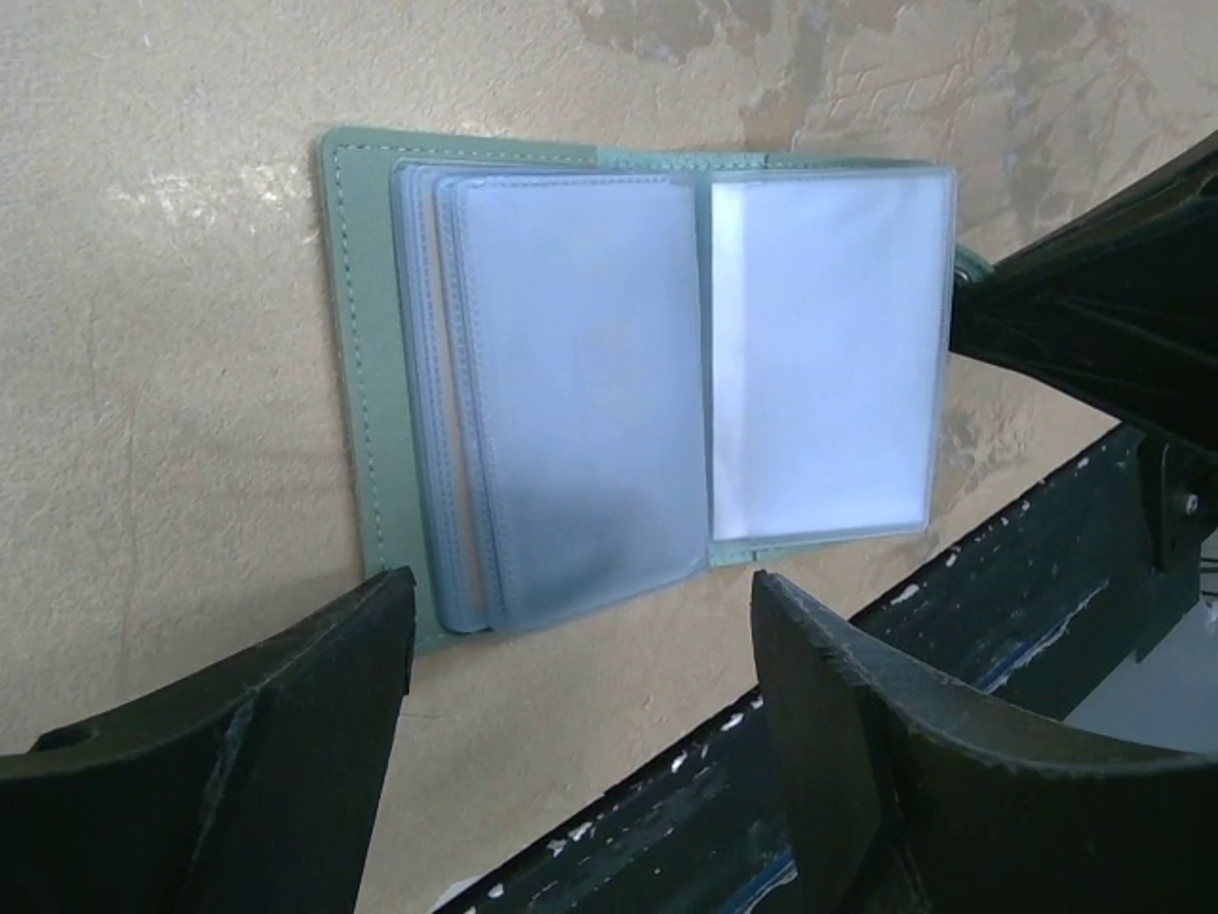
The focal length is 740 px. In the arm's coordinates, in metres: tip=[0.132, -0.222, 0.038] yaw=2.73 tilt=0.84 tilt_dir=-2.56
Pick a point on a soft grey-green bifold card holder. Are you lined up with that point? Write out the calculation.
Soft grey-green bifold card holder: pixel (636, 370)
Where the gripper would land if it went straight down: (547, 566)
Gap right in the image ~ 0.021 m
Gap up in the image ~ 0.041 m
Image right, in the arm's axes = (cos(yaw), sin(yaw)) = (cos(2.73), sin(2.73)) = (-0.916, 0.400)
Image up, in the arm's axes = (-sin(yaw), cos(yaw)) = (-0.400, -0.916)
Move = gap right * image right + gap up * image up = 0.021 * (-0.916, 0.400) + 0.041 * (-0.400, -0.916) = (-0.036, -0.029) m
Target = tip + move = (0.132, -0.222) + (-0.036, -0.029) = (0.096, -0.251) m
Distance to move = sqrt((-0.036)**2 + (-0.029)**2) = 0.046 m
Lined up (within 0.02 m)? 0.046 >= 0.02, so no
